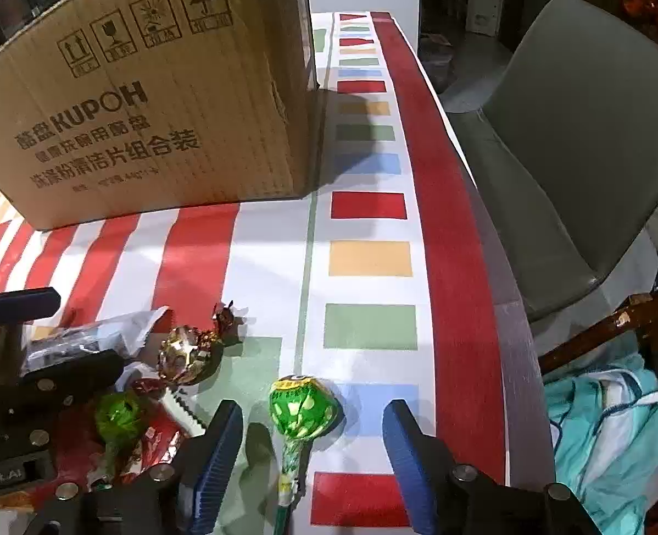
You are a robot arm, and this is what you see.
Find the depth of pixel (413, 67). (in inches) 11.6
Does the camera see pixel (485, 374) from a shorter distance than pixel (79, 256)? (yes/no) yes
Depth-wise, which is further back, pixel (218, 62) or pixel (239, 164)? pixel (239, 164)
depth from camera for pixel (289, 183)
(in inches) 7.1
If you stretched a string from pixel (79, 256) straight to pixel (257, 285), how long would it be (inches)? 5.5
need distance pixel (239, 164) to pixel (413, 67)
(in inches) 9.3
Please report the distance between the lens and pixel (257, 285). (in inches) 6.4
